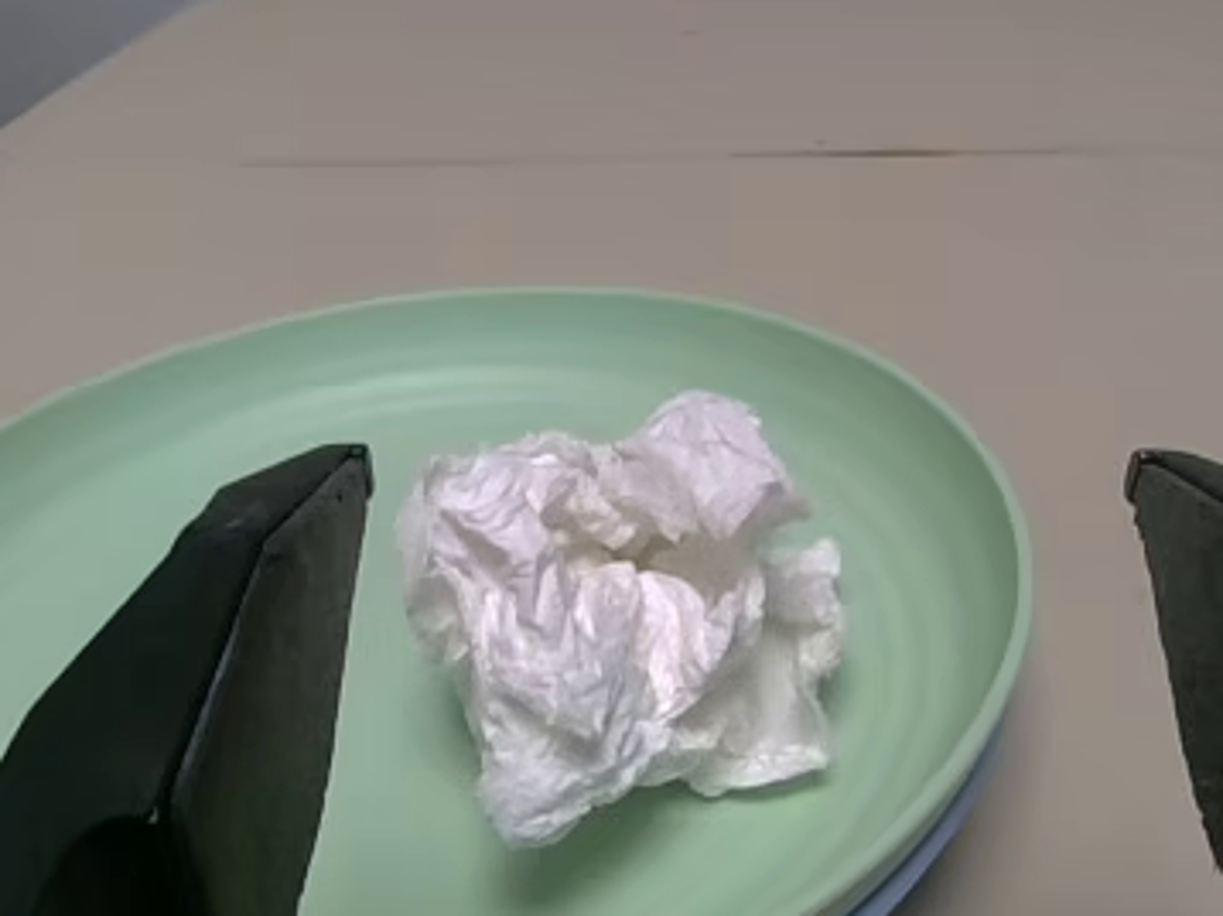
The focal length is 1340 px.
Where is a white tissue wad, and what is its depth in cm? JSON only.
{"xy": [609, 603], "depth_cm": 16.0}
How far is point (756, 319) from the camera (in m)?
0.263
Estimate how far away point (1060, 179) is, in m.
0.409
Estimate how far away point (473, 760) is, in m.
0.194
